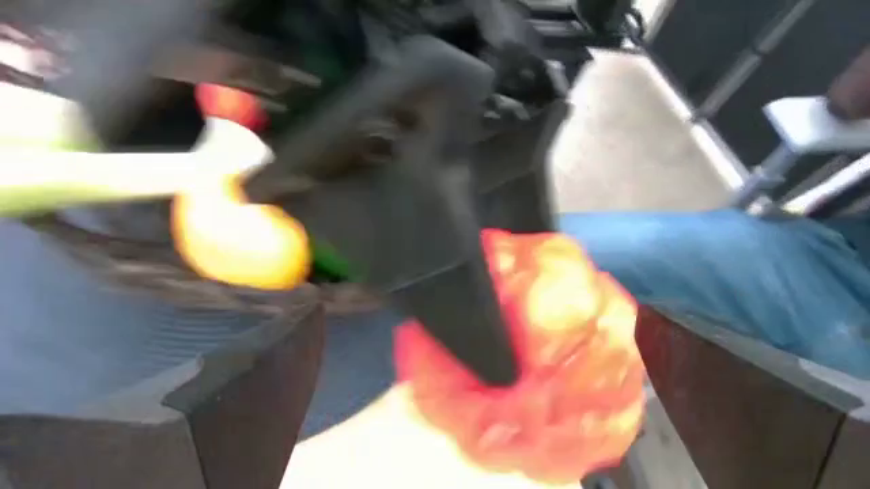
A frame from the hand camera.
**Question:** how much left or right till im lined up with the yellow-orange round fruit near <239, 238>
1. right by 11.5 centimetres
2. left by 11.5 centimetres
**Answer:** 2. left by 11.5 centimetres

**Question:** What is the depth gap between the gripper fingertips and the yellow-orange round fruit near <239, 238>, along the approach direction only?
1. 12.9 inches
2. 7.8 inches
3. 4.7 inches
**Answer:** 3. 4.7 inches

